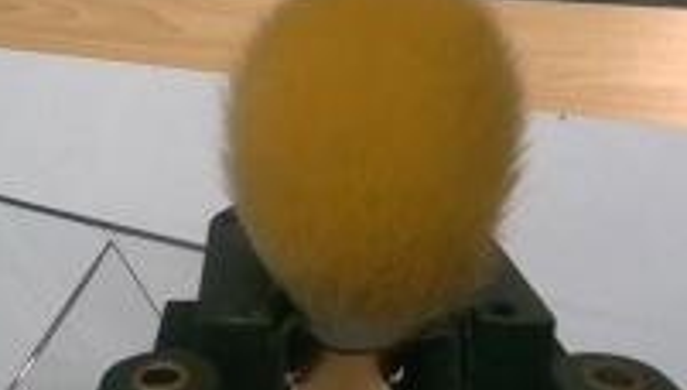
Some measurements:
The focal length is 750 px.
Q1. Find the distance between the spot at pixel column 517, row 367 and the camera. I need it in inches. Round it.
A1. About 3 inches.

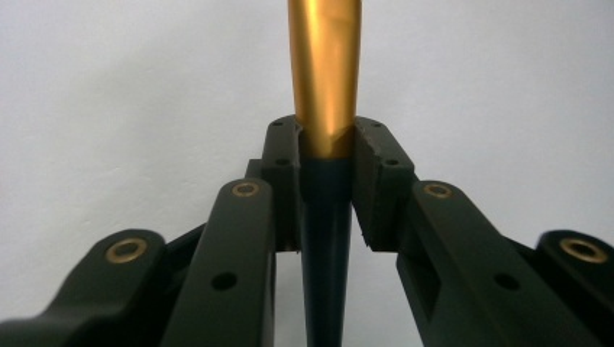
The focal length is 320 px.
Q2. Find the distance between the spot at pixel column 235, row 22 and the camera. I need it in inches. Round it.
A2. About 8 inches.

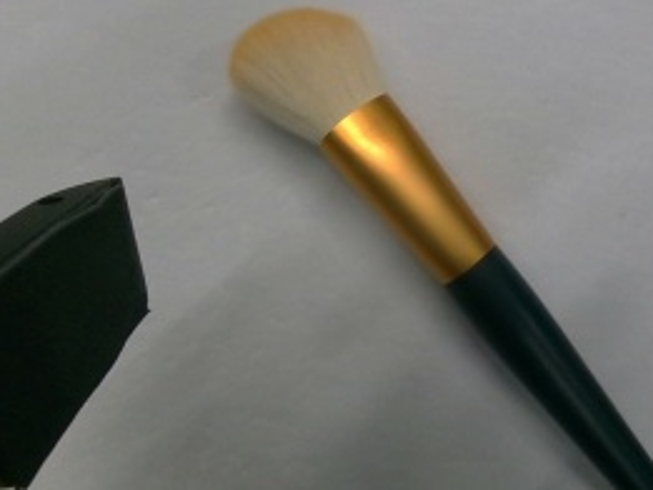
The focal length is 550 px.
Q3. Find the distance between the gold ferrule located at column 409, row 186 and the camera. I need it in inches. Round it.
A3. About 5 inches.

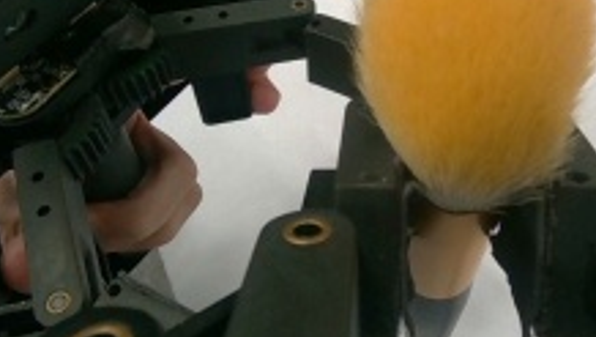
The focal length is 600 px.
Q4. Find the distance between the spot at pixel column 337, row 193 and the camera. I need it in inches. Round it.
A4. About 3 inches.

